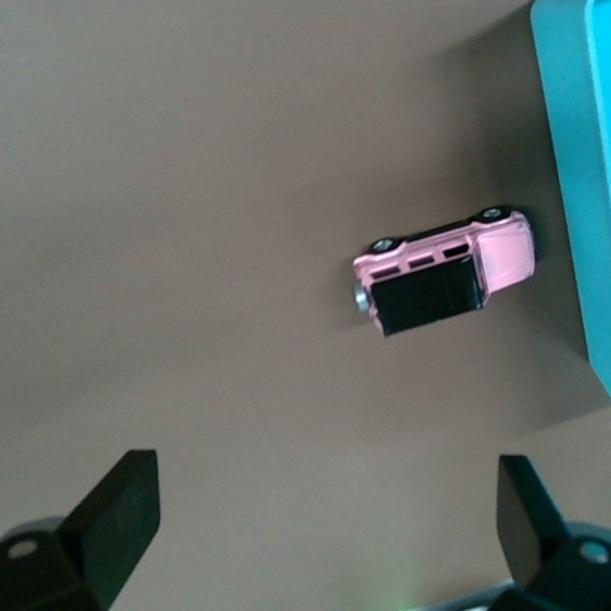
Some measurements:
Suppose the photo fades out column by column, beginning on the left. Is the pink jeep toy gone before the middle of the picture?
no
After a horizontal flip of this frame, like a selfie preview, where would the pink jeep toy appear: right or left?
left
